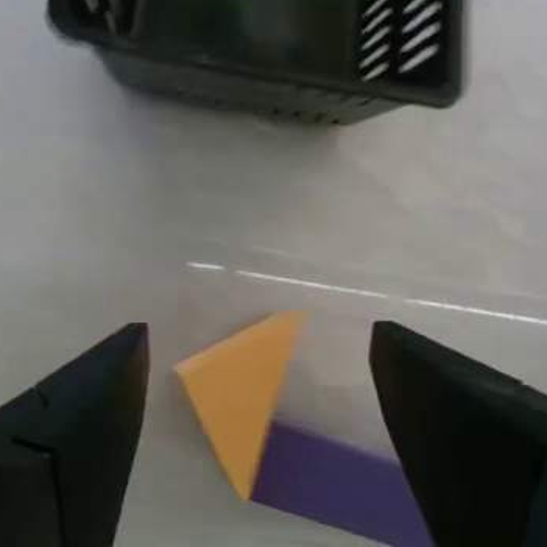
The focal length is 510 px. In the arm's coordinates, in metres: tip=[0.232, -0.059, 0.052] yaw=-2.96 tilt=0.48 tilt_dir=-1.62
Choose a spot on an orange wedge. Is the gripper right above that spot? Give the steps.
Orange wedge: pixel (242, 395)
Spot straight below the gripper: (245, 342)
Error right in the image ~ -0.002 m
Error up in the image ~ -0.015 m
Image right, in the arm's axes = (cos(yaw), sin(yaw)) = (cos(-2.96), sin(-2.96)) = (-0.984, -0.181)
Image up, in the arm's axes = (-sin(yaw), cos(yaw)) = (0.181, -0.984)
Move = error right * image right + error up * image up = -0.002 * (-0.984, -0.181) + (-0.015) * (0.181, -0.984) = (-0.001, 0.015) m
Goal = tip + move = (0.232, -0.059) + (-0.001, 0.015) = (0.231, -0.044) m
Distance to move = sqrt((-0.001)**2 + 0.015**2) = 0.015 m
Lined up (within 0.02 m)? 0.015 < 0.02, so yes
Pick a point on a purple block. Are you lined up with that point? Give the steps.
Purple block: pixel (340, 483)
Spot straight below the gripper: (245, 342)
Error right in the image ~ 0.036 m
Error up in the image ~ -0.048 m
Image right, in the arm's axes = (cos(yaw), sin(yaw)) = (cos(-2.96), sin(-2.96)) = (-0.984, -0.181)
Image up, in the arm's axes = (-sin(yaw), cos(yaw)) = (0.181, -0.984)
Move = error right * image right + error up * image up = 0.036 * (-0.984, -0.181) + (-0.048) * (0.181, -0.984) = (-0.044, 0.041) m
Goal = tip + move = (0.232, -0.059) + (-0.044, 0.041) = (0.188, -0.018) m
Distance to move = sqrt((-0.044)**2 + 0.041**2) = 0.060 m
Lined up (within 0.02 m)? 0.060 >= 0.02, so no
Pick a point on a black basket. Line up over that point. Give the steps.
Black basket: pixel (259, 47)
Spot straight below the gripper: (245, 342)
Error right in the image ~ 0.009 m
Error up in the image ~ 0.106 m
Image right, in the arm's axes = (cos(yaw), sin(yaw)) = (cos(-2.96), sin(-2.96)) = (-0.984, -0.181)
Image up, in the arm's axes = (-sin(yaw), cos(yaw)) = (0.181, -0.984)
Move = error right * image right + error up * image up = 0.009 * (-0.984, -0.181) + 0.106 * (0.181, -0.984) = (0.010, -0.106) m
Goal = tip + move = (0.232, -0.059) + (0.010, -0.106) = (0.242, -0.165) m
Distance to move = sqrt(0.010**2 + (-0.106)**2) = 0.106 m
Lined up before the move (within 0.02 m)? 0.106 >= 0.02, so no
